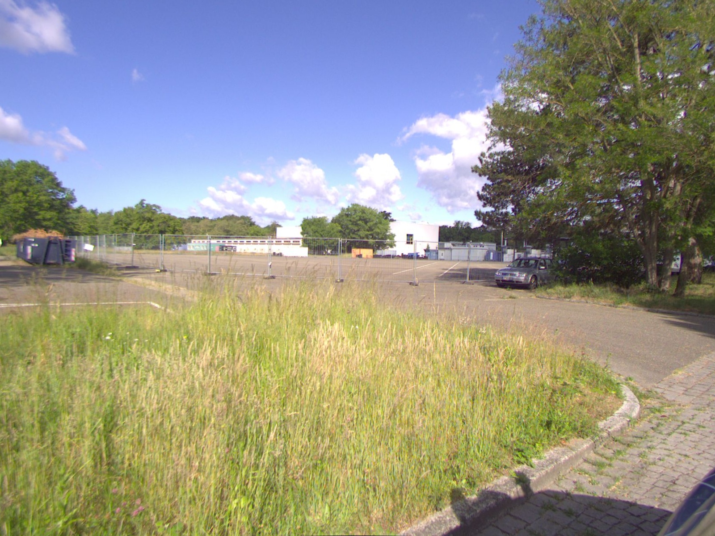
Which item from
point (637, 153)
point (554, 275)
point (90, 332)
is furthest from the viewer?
point (554, 275)

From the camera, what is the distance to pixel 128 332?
4850 mm

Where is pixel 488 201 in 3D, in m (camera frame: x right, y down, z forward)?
(8.04, -3.96, 27.22)

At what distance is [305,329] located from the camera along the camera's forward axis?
6.13 meters

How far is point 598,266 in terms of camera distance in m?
19.5

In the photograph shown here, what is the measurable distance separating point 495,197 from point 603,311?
487 inches

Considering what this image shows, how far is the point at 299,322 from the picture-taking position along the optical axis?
205 inches

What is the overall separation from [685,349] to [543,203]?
11.8m

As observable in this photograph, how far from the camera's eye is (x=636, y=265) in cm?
1766

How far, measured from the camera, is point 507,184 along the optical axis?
77.0 ft

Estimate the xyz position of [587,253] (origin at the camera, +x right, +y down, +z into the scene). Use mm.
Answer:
(9503, -603, 18305)

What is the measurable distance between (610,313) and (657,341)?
3.84 m

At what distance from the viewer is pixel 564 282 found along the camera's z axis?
18.2 metres

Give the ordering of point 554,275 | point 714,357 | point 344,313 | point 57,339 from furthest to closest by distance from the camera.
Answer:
1. point 554,275
2. point 714,357
3. point 344,313
4. point 57,339

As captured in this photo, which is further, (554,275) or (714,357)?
(554,275)

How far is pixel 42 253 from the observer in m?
25.8

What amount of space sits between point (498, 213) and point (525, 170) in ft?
9.28

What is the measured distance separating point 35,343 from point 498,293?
15.9 metres

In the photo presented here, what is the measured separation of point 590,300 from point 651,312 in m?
2.55

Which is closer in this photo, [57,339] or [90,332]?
[57,339]

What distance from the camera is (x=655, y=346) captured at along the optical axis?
7.72 meters

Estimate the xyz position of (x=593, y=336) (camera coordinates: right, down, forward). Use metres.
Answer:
(4.46, 1.25, 8.41)

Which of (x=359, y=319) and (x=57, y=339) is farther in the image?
(x=359, y=319)
